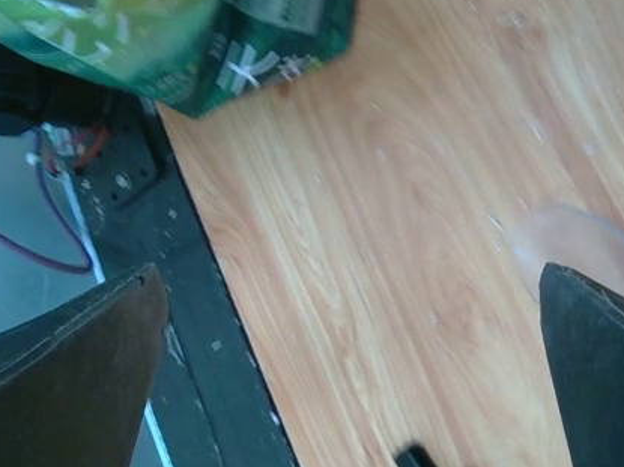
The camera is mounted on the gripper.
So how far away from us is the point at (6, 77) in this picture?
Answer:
0.434 metres
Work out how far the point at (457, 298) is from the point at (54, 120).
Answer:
0.331 metres
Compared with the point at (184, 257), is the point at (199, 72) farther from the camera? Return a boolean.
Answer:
False
